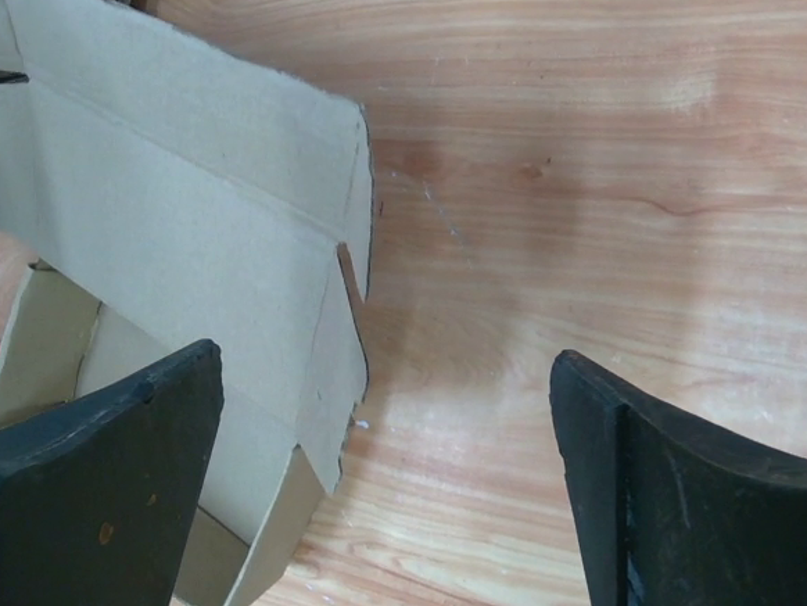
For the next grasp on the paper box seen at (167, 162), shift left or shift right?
I'm going with left.
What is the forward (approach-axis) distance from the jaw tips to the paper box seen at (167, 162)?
10.1 cm from the fingertips.
